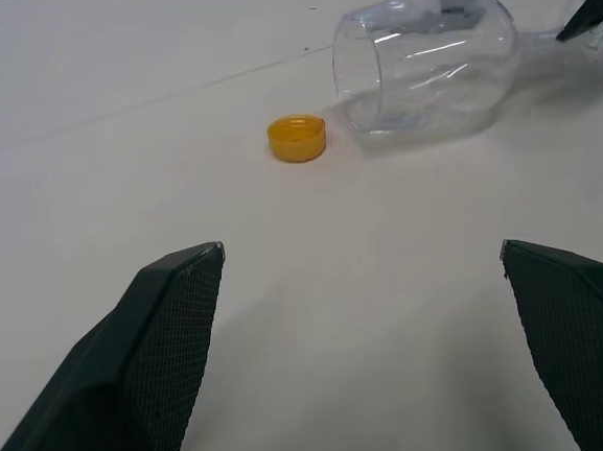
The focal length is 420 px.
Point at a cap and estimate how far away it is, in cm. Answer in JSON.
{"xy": [297, 137], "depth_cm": 22.2}
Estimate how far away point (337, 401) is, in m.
0.111
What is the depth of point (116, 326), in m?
0.063
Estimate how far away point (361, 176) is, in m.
0.206
